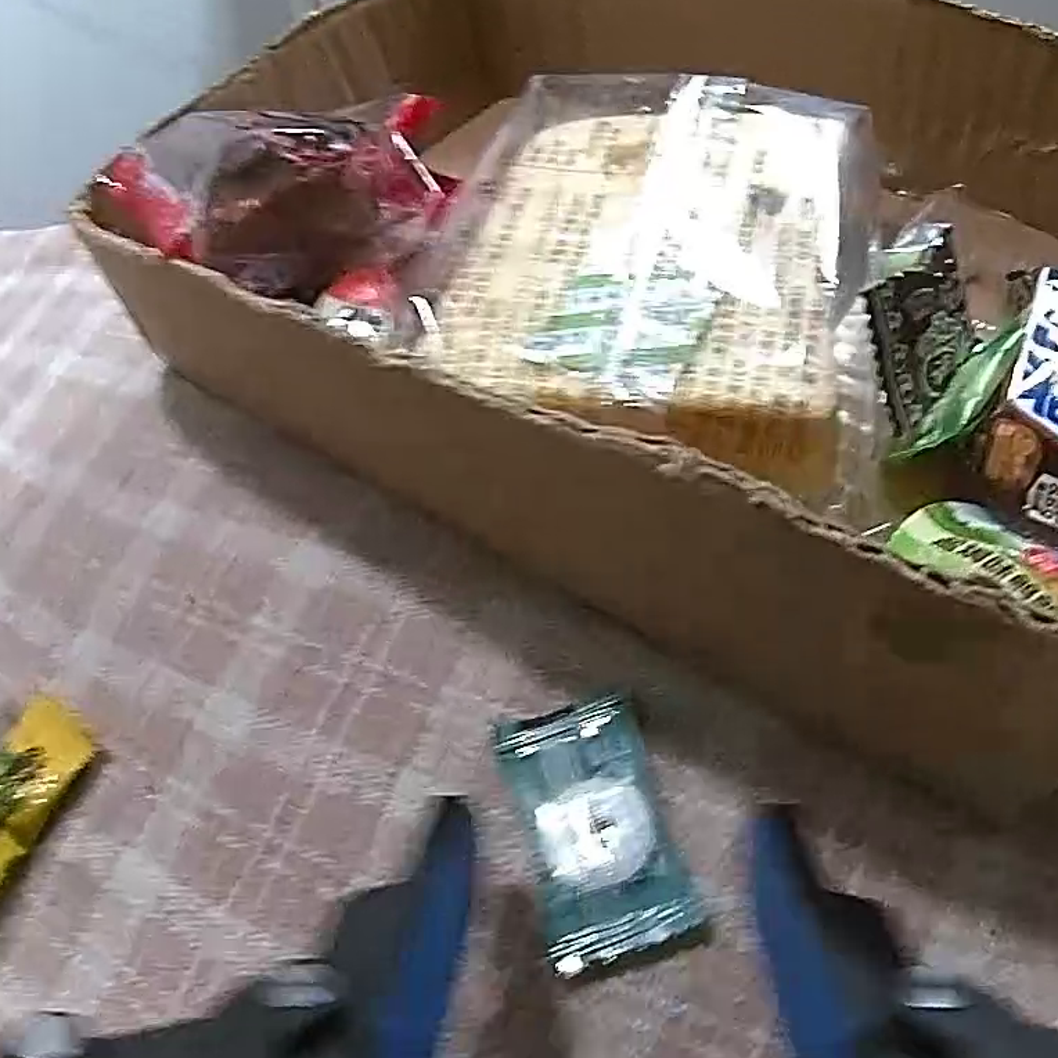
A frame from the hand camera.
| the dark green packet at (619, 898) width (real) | 0.022 m |
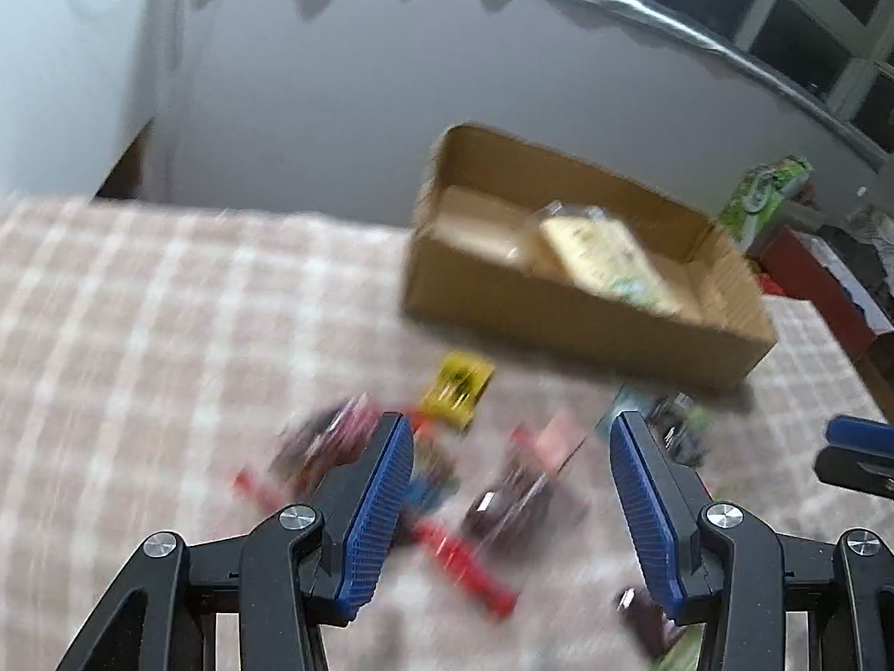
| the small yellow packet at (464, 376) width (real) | 0.026 m |
